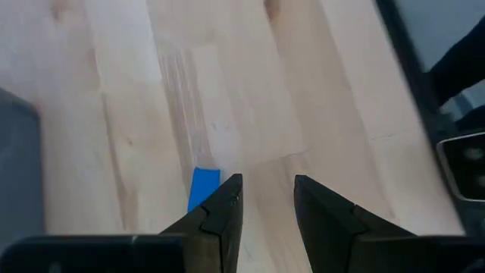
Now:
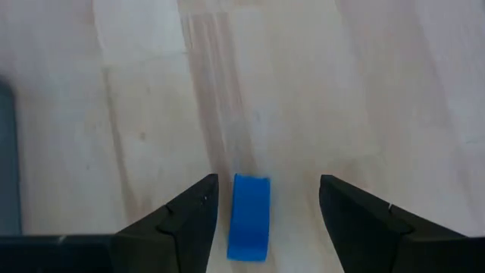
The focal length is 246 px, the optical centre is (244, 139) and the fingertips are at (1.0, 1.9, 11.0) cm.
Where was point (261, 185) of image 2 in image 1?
[214, 175]
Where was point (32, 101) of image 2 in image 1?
[51, 121]
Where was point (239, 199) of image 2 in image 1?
[196, 185]
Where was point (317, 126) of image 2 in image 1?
[259, 131]
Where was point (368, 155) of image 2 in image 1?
[298, 151]
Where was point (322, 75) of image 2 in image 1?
[263, 95]
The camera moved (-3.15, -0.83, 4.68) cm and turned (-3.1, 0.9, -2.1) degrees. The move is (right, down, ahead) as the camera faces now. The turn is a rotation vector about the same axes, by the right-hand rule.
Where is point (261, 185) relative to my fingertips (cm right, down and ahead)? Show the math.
In image 1: (214, 175)
Lens distortion: small
With the camera's turn undone = (214, 175) rotated by (3.1, -0.9, 2.1) degrees = (209, 160)
Parallax in x = 209 − 261 = -52 px
Pixels from centre = 209 − 244 = -35 px
Depth = (focal length × move right − pixels from centre × move ahead) / parallax = (246 × (-3.15) − (-35) × 4.68) / (-52) = (-774.9 − (-163.8)) / (-52) = -611.1 / (-52) = 11.8 cm
Right of the camera = (x − centre x) × depth / focal length = (261 − 244) × 11.8 / 246 = 0.8 cm
Down from the camera = (y − centre y) × depth / focal length = (185 − 139) × 11.8 / 246 = 2.2 cm
Offset = (right, down, depth) − fingertips = (0.8, 2.2, 11.8) − (1.0, 1.9, 11.0) = (-0.2, 0.3, 0.8) cm
If I closed now, would that point be between the fingertips? maybe
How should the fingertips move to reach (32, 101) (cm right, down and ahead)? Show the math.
In image 1: (51, 121)
Lens distortion: small
With the camera's turn undone = (51, 121) rotated by (3.1, -0.9, 2.1) degrees = (44, 100)
Parallax in x = 44 − 32 = 12 px
Pixels from centre = 44 − 244 = -200 px
Depth = (focal length × move right − pixels from centre × move ahead) / parallax = (246 × (-3.15) − (-200) × 4.68) / 12 = (-774.9 − (-936)) / 12 = 161.1 / 12 = 13.4 cm
Right of the camera ≈ -11.7 cm
Down from the camera ≈ -2.1 cm
Offset = (right, down, depth) − fingertips = (-11.7, -2.1, 13.4) − (1.0, 1.9, 11.0) = (-12.7, -4.0, 2.4) cm
If I closed now, would that point be between the fingertips? no
